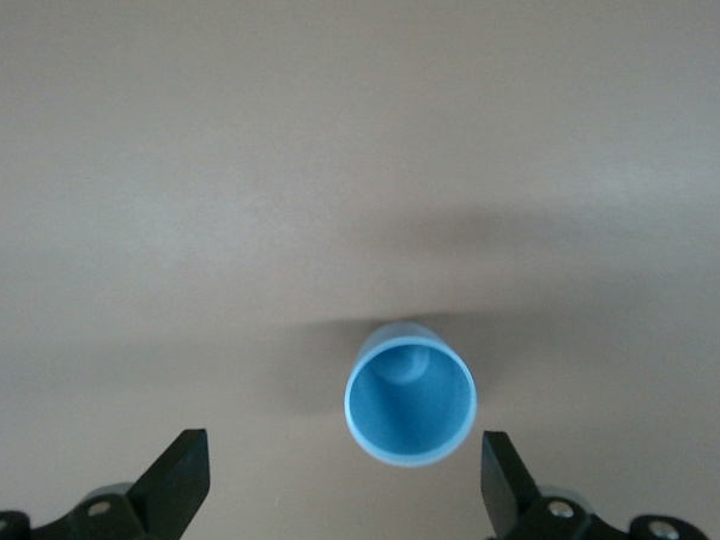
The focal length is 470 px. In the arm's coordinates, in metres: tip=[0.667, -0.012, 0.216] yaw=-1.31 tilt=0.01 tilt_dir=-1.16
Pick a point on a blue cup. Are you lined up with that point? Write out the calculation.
Blue cup: pixel (411, 392)
Going straight down, the gripper lands at: (358, 339)
Gap right in the image ≈ 0.040 m
Gap up in the image ≈ -0.037 m
Image right, in the arm's axes = (cos(yaw), sin(yaw)) = (cos(-1.31), sin(-1.31)) = (0.258, -0.966)
Image up, in the arm's axes = (-sin(yaw), cos(yaw)) = (0.966, 0.258)
Move = gap right × image right + gap up × image up = 0.040 × (0.258, -0.966) + (-0.037) × (0.966, 0.258) = (-0.025, -0.048) m
Goal = tip + move = (0.667, -0.012) + (-0.025, -0.048) = (0.642, -0.060) m
Length of the move = √((-0.025)² + (-0.048)²) = 0.054 m
Lined up (within 0.02 m)? 0.054 ≥ 0.02, so no
